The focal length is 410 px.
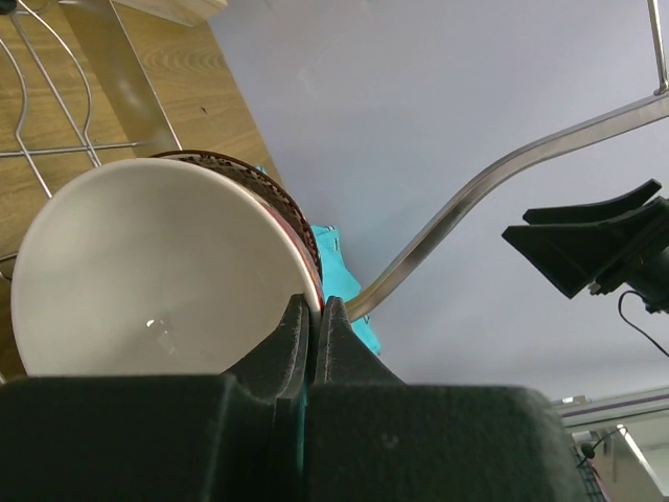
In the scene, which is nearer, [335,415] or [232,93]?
[335,415]

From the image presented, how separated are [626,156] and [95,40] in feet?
2.08

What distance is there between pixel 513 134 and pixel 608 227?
0.941 feet

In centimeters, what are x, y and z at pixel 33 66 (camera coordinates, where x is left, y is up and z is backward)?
(19.1, 11.9, -25.4)

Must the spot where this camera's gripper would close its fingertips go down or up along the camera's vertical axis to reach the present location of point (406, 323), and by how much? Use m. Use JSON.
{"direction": "down", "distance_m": 0.098}

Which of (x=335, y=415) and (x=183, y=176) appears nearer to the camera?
(x=335, y=415)

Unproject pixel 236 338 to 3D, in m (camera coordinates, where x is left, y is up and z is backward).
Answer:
(0.041, -0.033, -0.166)

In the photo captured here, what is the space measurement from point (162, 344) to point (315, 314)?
7.6cm

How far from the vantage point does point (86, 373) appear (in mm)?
150

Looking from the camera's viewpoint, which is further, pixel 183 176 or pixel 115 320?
pixel 115 320

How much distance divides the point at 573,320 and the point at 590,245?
1.288 feet

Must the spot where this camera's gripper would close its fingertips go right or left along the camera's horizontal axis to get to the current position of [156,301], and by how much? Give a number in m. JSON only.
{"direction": "left", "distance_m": 0.067}

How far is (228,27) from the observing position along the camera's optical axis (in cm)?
55.0

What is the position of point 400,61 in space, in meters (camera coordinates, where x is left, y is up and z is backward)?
(-0.086, 0.263, -0.549)

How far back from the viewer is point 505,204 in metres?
0.61

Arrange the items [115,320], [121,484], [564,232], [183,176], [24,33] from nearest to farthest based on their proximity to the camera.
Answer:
[121,484]
[183,176]
[115,320]
[24,33]
[564,232]

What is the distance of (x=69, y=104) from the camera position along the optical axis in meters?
0.27

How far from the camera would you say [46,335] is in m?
0.14

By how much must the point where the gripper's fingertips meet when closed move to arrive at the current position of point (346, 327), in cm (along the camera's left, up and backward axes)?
(-0.9, -0.1, 3.7)

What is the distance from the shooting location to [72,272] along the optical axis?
14.6 cm

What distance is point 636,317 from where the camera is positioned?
2.122 ft

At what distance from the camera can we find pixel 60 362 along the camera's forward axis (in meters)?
0.14

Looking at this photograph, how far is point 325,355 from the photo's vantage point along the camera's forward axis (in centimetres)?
9.2

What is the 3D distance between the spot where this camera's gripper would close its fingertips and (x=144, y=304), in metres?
0.07

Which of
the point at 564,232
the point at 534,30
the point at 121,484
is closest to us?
the point at 121,484

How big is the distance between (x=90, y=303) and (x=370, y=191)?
506mm

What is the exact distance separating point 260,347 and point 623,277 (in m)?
0.35
